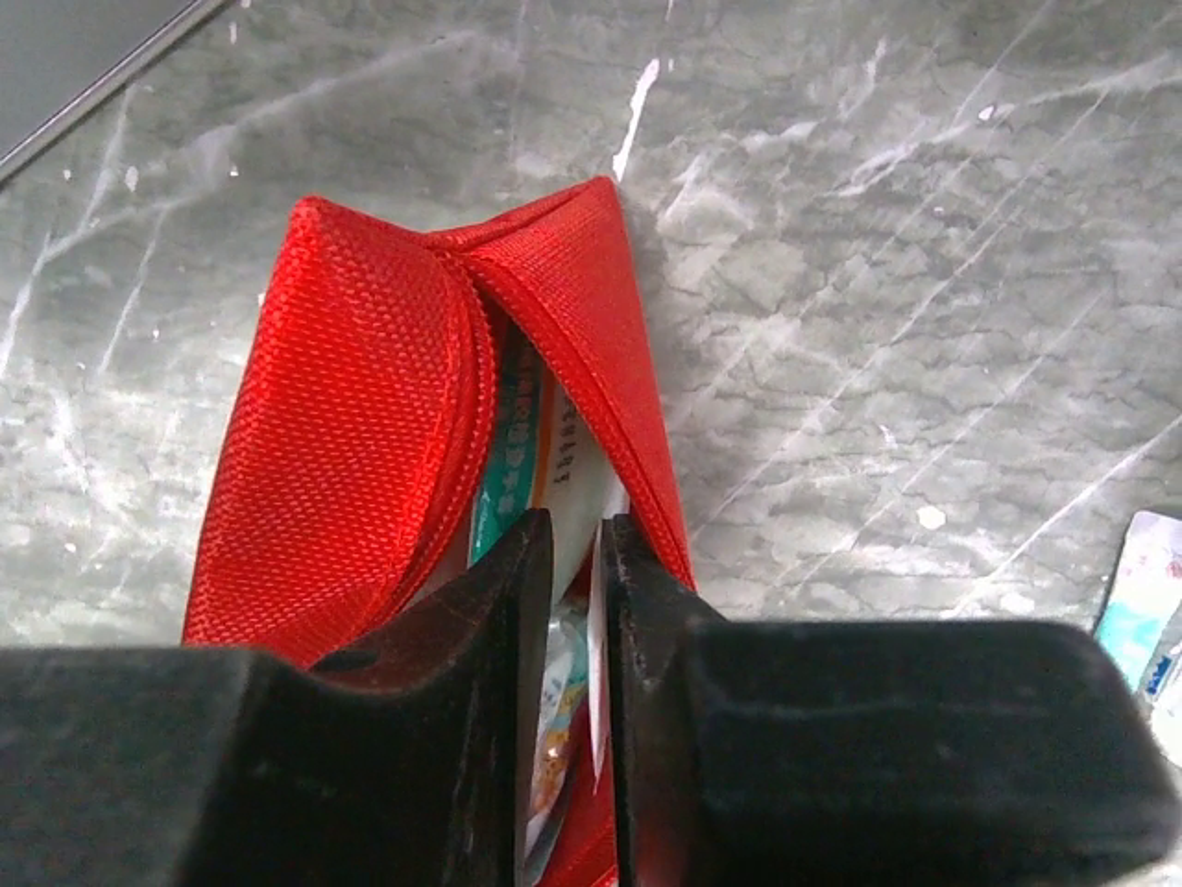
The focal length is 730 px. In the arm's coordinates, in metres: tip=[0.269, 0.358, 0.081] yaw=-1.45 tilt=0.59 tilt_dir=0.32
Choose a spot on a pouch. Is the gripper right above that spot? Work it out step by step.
Pouch: at (351, 444)
Spot straight below the gripper: (591, 515)
Gap right in the picture ≈ -0.023 m
Gap up in the picture ≈ 0.031 m
Picture right, in the arm's axes = (cos(yaw), sin(yaw)) = (cos(-1.45), sin(-1.45)) = (0.121, -0.993)
Picture up, in the arm's axes = (-sin(yaw), cos(yaw)) = (0.993, 0.121)
Move = gap right × picture right + gap up × picture up = -0.023 × (0.121, -0.993) + 0.031 × (0.993, 0.121) = (0.028, 0.027) m
Goal = tip + move = (0.269, 0.358) + (0.028, 0.027) = (0.297, 0.385) m
Length of the move = √(0.028² + 0.027²) = 0.039 m
Lined up (within 0.02 m)? 0.039 ≥ 0.02, so no
